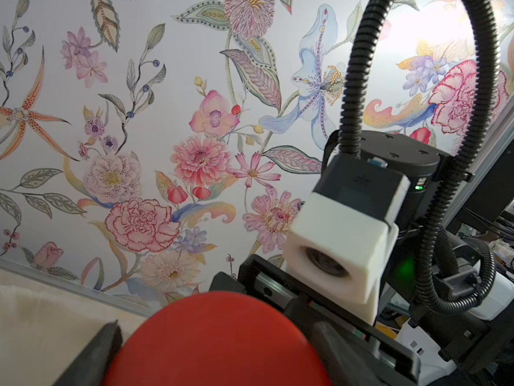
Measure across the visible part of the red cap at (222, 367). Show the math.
Real size ≈ 5.9 cm
Edges: (110, 367), (322, 367)
Size in the image = 322 − 110 = 212 px
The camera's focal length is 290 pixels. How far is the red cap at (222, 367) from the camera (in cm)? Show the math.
Distance from the camera = focal length × real size ÷ size in the image = 290 × 5.9 ÷ 212 = 8.1 cm
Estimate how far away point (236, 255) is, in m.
0.691
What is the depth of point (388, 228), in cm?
10.6
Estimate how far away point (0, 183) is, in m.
0.598
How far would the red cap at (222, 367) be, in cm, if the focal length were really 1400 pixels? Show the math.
Distance from the camera = focal length × real size ÷ size in the image = 1400 × 5.9 ÷ 212 = 39.0 cm
